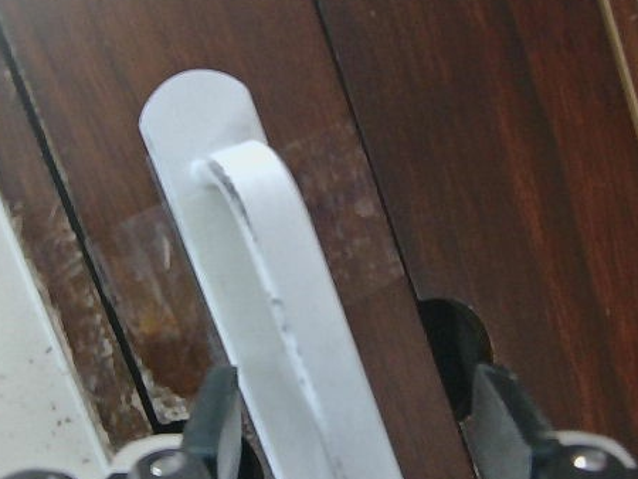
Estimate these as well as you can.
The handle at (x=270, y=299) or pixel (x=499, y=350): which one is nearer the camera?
Of the handle at (x=270, y=299) and pixel (x=499, y=350), nearest the camera position is the handle at (x=270, y=299).
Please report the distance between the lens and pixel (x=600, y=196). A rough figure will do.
The image puts pixel (x=600, y=196) at a depth of 218 millimeters.
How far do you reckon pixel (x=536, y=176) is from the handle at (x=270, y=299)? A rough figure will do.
The 3D distance between pixel (x=536, y=176) and the handle at (x=270, y=299) comes to 108 millimeters.
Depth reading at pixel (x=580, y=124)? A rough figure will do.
Pixel (x=580, y=124) is at a depth of 215 millimeters.
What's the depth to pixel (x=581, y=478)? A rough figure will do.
Pixel (x=581, y=478) is at a depth of 101 millimeters.
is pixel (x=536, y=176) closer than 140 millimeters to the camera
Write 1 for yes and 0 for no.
0
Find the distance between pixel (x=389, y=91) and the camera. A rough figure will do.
In camera coordinates, pixel (x=389, y=91) has a depth of 192 millimeters.
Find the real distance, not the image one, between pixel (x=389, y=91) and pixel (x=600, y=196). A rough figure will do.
The real-world distance between pixel (x=389, y=91) and pixel (x=600, y=196) is approximately 82 millimeters.
